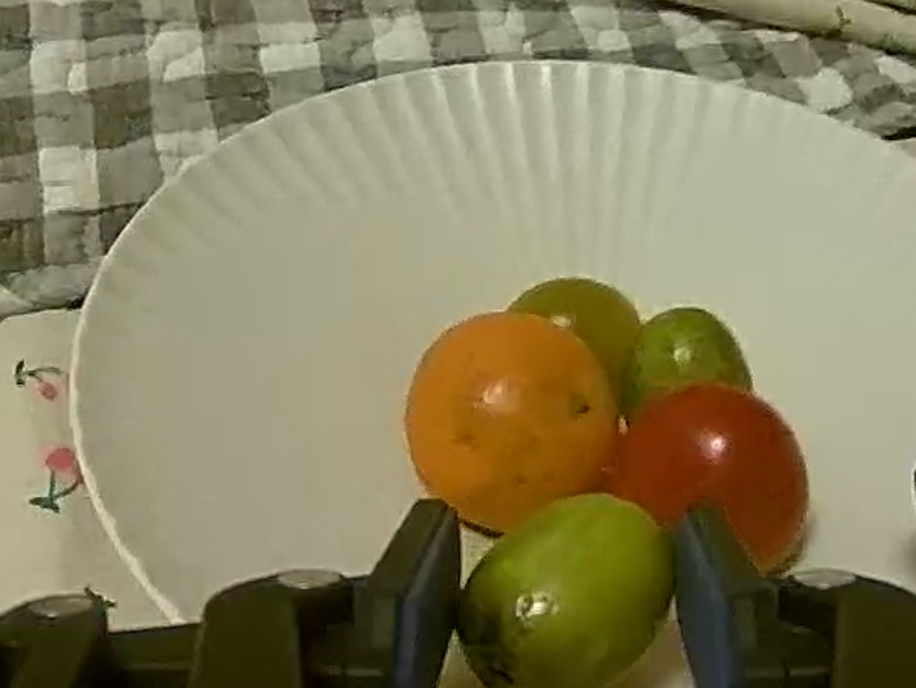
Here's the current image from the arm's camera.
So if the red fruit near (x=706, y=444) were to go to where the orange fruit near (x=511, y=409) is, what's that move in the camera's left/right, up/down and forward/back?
left 3.4 cm / up 0.5 cm / forward 0.7 cm

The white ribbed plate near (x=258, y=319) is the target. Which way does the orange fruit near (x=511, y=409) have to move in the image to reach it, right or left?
left

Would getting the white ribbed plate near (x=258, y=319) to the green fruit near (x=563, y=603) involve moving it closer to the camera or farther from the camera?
closer

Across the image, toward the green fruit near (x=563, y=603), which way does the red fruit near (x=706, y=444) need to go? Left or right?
left

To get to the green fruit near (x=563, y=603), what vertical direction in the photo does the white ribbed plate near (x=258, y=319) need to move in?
down

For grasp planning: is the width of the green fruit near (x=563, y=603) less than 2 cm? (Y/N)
N

